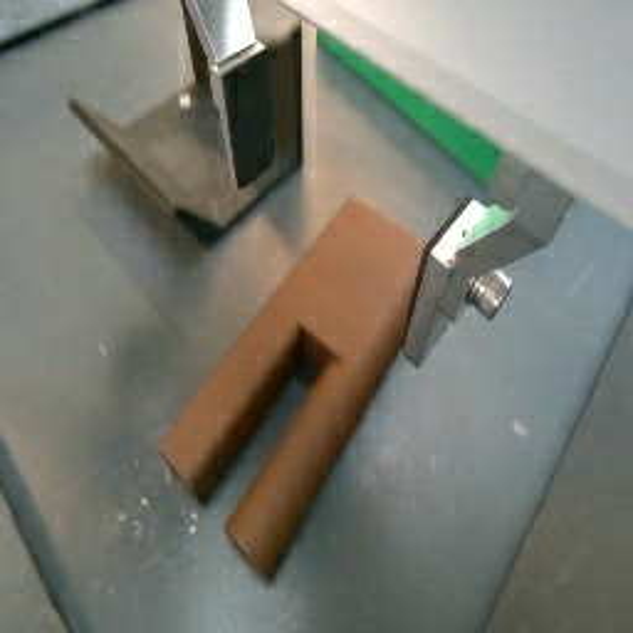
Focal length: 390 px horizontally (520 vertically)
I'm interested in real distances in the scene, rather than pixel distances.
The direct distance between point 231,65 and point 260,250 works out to eleven centimetres.
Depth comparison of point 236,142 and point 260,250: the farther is point 260,250.
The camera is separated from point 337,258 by twenty-one centimetres.
